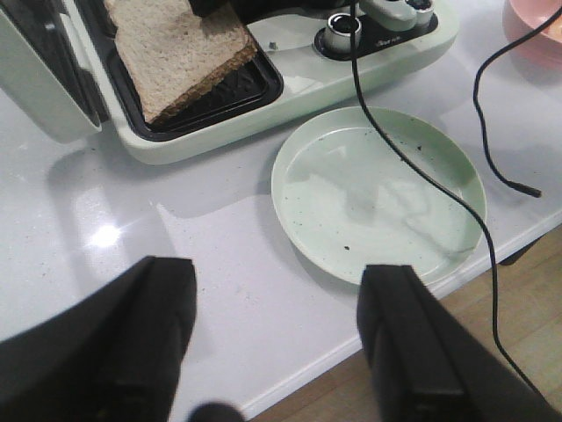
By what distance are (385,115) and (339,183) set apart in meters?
0.089

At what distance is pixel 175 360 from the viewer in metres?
0.092

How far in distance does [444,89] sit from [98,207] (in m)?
0.371

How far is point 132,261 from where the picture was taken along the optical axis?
355 mm

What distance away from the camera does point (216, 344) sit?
12.79 inches

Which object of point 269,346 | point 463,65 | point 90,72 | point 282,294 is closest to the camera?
point 269,346

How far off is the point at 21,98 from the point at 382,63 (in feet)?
0.971

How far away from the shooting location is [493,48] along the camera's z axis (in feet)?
1.668

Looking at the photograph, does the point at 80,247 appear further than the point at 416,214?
No

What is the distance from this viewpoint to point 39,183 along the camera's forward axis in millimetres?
389

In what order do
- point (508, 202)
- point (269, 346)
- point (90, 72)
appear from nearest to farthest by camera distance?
point (269, 346) → point (90, 72) → point (508, 202)

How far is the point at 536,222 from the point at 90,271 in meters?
0.386

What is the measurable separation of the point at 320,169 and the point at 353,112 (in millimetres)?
70

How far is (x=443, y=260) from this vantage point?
1.186 feet

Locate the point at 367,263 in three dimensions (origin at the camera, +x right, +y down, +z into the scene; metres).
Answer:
(0.071, 0.059, 0.358)

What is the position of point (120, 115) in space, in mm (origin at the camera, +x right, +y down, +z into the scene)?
(-132, -62, 354)

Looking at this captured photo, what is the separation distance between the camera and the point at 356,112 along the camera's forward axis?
0.425 metres

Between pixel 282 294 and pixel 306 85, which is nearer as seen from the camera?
pixel 282 294

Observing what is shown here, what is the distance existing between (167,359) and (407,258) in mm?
307

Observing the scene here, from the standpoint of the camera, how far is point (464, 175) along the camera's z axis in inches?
15.63

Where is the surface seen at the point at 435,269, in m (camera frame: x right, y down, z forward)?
(0.126, 0.064, 0.357)

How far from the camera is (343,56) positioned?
15.83 inches
